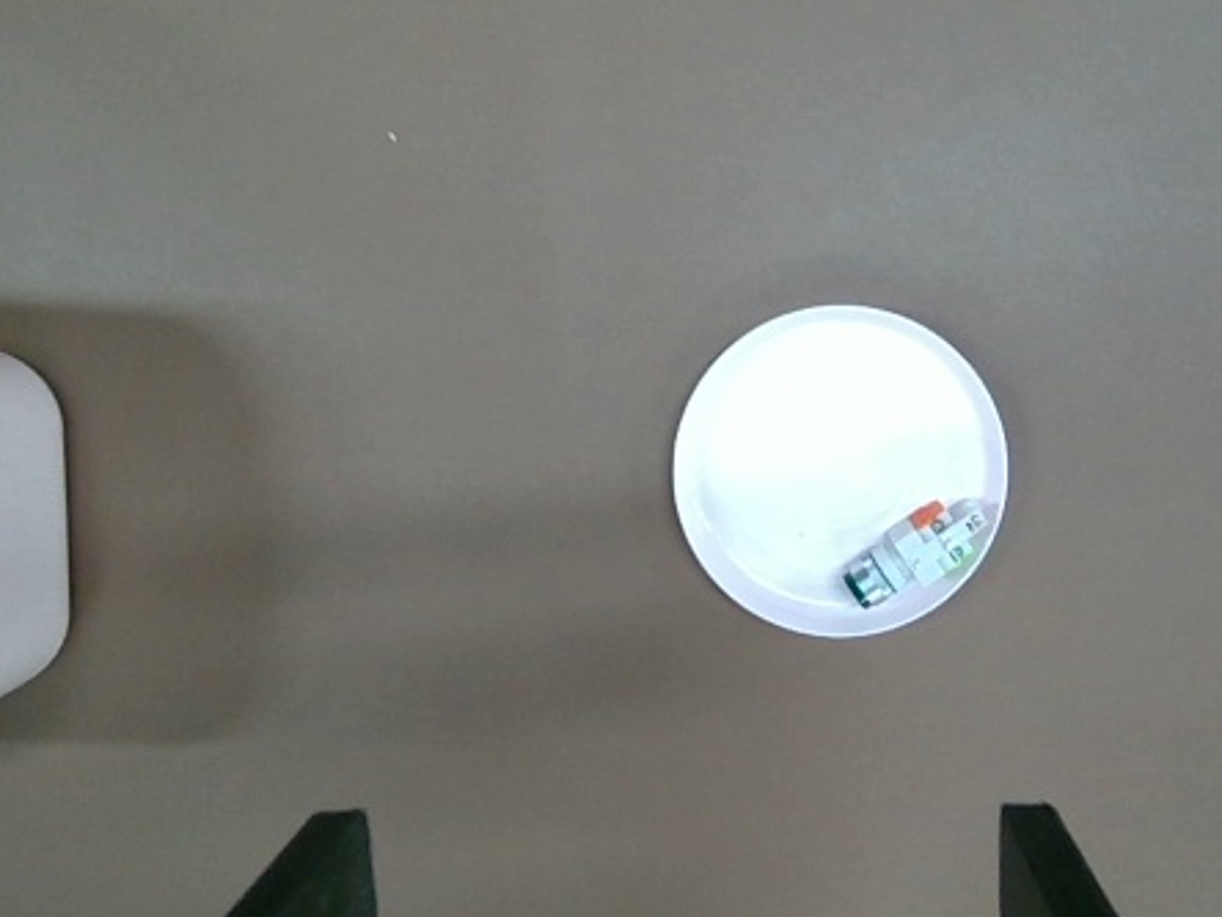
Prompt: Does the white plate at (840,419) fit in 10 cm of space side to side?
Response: no

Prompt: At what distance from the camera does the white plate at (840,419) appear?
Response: 59.9 cm

